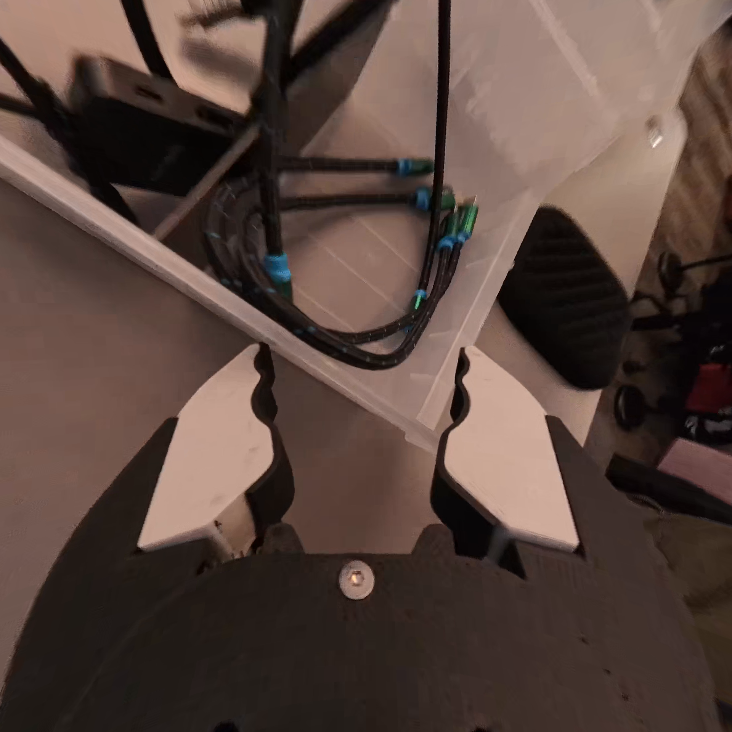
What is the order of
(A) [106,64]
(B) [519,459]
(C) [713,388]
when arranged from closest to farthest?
1. (B) [519,459]
2. (A) [106,64]
3. (C) [713,388]

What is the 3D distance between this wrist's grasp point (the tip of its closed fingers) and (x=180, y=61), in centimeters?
19.3

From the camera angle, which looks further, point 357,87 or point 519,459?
point 357,87

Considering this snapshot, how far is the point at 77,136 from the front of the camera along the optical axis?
0.367 feet

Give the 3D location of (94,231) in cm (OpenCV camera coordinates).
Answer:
(-13.2, -6.5, 14.9)

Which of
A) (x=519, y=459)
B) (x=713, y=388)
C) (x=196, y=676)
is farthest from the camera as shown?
(x=713, y=388)

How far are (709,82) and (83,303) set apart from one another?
3.830 m

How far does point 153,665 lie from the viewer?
0.041 metres

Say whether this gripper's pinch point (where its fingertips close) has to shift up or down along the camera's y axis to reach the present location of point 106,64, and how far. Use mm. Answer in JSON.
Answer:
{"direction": "up", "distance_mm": 86}

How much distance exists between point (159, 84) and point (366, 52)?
0.128 metres

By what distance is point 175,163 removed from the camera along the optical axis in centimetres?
12.9

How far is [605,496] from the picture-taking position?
6.7 cm

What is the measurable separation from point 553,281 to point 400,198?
15.8 centimetres

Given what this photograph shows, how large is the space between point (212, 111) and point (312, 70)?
0.042 m

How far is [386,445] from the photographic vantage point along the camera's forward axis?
0.217 meters

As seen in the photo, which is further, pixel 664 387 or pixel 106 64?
pixel 664 387

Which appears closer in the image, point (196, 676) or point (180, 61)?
point (196, 676)

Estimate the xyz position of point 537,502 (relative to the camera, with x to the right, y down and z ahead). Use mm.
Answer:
(36, 29, 65)

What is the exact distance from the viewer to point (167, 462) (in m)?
0.075

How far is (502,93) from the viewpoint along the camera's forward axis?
20.0cm

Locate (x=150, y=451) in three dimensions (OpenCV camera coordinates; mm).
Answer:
(-54, 22, 77)

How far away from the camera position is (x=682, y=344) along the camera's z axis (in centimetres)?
183.7

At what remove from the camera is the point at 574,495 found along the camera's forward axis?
0.067 m

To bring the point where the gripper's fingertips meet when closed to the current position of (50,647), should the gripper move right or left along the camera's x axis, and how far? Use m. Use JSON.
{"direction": "left", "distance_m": 0.047}

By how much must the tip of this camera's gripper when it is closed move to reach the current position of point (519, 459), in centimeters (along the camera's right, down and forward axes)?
(3.8, 3.2, -6.9)

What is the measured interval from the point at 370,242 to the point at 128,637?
219mm

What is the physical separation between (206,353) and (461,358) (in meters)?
0.136
